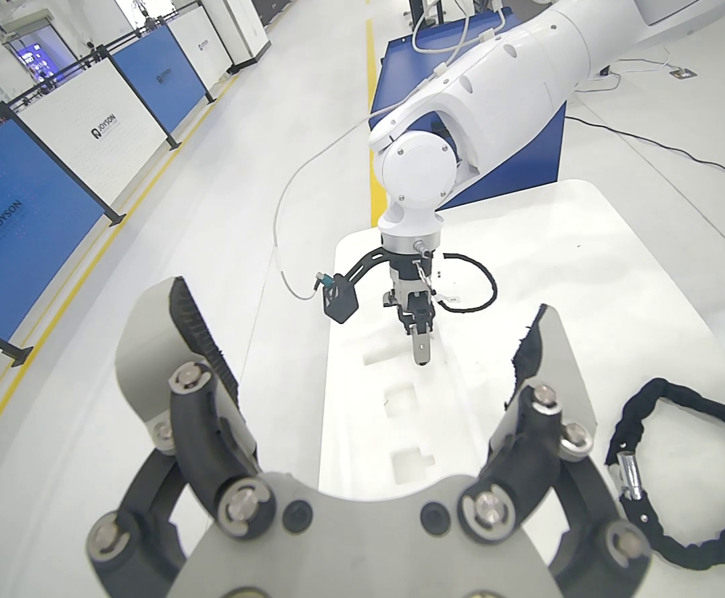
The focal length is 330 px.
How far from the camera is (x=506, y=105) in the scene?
0.946 feet

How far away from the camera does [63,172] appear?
2571mm

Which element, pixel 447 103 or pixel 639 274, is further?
pixel 639 274

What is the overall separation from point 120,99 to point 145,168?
0.716 m

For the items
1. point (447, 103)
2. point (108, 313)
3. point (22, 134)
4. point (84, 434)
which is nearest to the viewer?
point (447, 103)

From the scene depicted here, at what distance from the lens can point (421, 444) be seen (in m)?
0.439

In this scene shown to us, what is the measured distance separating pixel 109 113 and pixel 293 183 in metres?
2.324

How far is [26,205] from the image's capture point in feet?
7.490

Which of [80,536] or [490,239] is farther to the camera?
[80,536]

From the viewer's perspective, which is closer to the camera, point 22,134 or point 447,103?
point 447,103

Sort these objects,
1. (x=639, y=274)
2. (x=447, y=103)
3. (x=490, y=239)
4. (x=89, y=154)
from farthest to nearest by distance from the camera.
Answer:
(x=89, y=154), (x=490, y=239), (x=639, y=274), (x=447, y=103)

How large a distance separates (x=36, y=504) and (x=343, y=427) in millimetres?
1842

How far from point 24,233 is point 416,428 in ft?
10.549

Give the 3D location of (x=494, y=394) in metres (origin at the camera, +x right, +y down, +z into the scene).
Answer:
(0.197, 0.143, 0.481)

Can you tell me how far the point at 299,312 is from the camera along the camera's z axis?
1.573 m

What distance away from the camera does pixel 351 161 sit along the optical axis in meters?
2.316

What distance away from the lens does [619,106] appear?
1.770 meters

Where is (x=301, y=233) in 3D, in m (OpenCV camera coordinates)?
(-0.367, -0.399, 1.963)

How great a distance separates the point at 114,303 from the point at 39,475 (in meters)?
1.063

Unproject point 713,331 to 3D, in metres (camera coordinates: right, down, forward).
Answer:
(0.771, 0.072, 0.650)

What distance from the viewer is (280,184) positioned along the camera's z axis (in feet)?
7.920

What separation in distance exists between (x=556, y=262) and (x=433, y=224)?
0.357 meters

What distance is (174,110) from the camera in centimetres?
392.6
